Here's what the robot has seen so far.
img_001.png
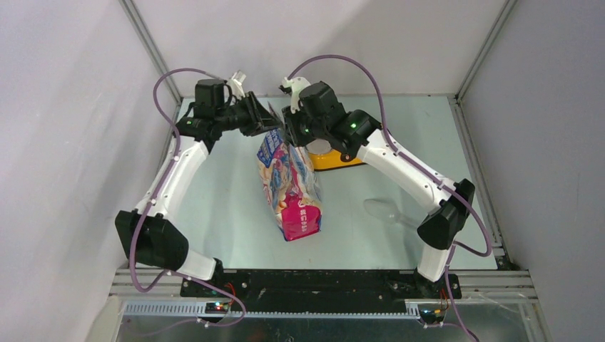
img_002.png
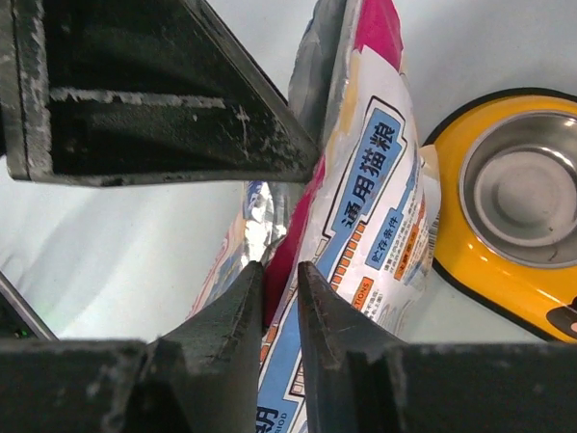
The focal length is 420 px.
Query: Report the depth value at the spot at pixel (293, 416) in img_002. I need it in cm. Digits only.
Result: 15.3
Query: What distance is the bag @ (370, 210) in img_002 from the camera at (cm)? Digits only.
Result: 15.6
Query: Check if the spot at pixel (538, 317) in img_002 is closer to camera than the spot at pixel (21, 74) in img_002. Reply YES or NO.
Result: NO
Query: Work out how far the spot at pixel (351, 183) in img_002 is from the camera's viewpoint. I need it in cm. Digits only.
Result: 14.8
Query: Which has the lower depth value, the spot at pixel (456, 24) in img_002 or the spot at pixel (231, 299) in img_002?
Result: spot at pixel (231, 299) in img_002
